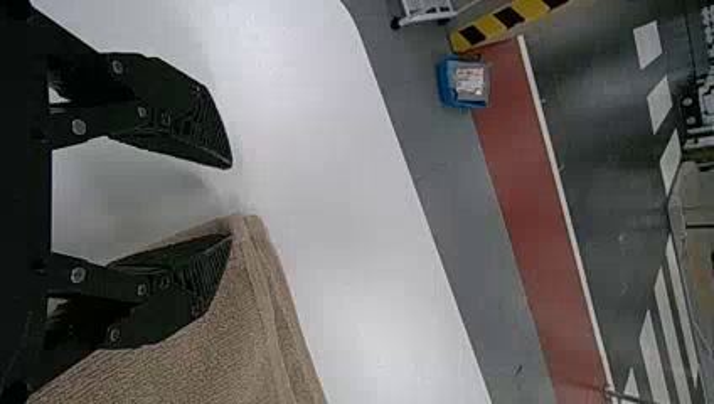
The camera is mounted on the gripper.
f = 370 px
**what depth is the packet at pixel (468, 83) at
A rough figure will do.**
173 cm

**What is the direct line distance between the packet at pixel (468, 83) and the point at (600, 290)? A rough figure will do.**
233 cm

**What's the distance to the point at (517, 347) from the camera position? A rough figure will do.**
201 cm

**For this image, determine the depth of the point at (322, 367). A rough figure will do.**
25 cm

